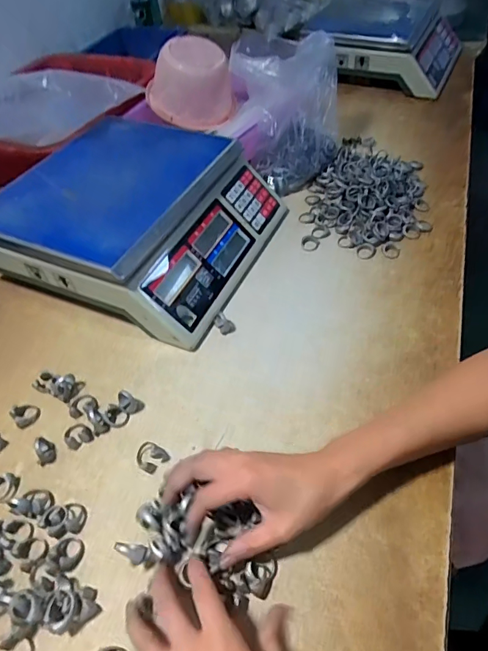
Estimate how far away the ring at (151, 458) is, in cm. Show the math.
Opposite edges: (139, 468), (164, 448)
Real span ≈ 2.9 cm
Span in pixels = √((164 - 139)² + (468 - 448)²) = 32 px
Focal length ≈ 440 px
Depth = focal length × real span / span in pixels = 440 × 2.9 / 32 = 39.9 cm
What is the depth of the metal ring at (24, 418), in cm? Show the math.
Opposite edges: (9, 413), (40, 413)
Real span ≈ 3.2 cm
Span in pixels = 40 - 9 = 31 px
Depth = focal length × real span / span in pixels = 440 × 3.2 / 31 = 45.4 cm
